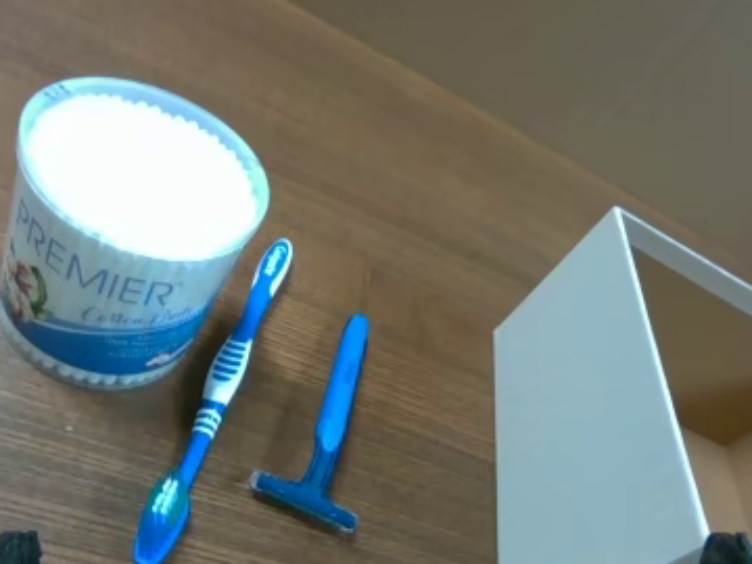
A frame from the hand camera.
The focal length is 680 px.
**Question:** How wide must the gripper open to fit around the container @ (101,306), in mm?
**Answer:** 71mm

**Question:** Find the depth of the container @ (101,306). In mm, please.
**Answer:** 217mm

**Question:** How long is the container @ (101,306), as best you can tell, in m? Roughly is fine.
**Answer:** 0.11m

